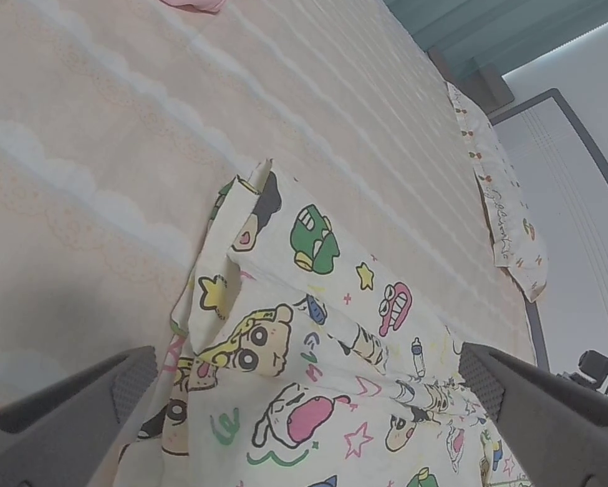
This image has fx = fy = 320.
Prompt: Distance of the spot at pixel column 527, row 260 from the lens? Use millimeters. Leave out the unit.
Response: 775

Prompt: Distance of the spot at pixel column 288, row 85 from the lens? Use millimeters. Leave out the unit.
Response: 279

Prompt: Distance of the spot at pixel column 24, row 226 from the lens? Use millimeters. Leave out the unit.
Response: 105

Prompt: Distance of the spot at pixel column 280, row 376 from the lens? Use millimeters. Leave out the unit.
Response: 151

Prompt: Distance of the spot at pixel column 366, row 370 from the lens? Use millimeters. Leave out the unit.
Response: 202

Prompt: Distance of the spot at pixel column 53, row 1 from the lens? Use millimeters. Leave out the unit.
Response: 125

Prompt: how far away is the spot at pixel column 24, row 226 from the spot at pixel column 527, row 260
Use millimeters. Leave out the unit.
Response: 981

